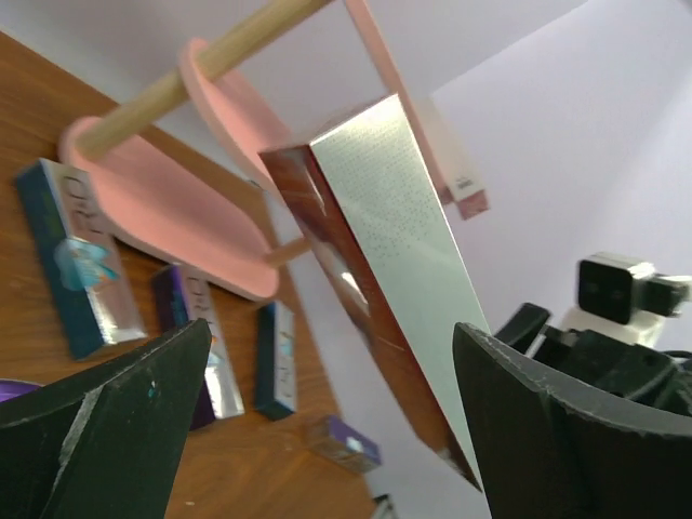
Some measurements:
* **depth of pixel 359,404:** 34.4 in
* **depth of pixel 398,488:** 32.4 in
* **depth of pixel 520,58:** 35.6 in
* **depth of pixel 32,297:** 14.2 in
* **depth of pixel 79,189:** 16.1 in
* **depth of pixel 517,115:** 34.8 in
